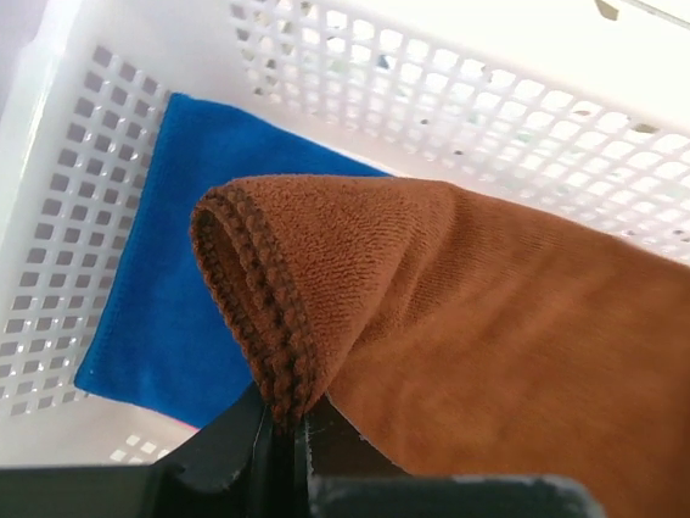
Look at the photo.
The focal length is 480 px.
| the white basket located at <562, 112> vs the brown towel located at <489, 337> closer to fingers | The brown towel |
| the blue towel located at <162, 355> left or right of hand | Left |
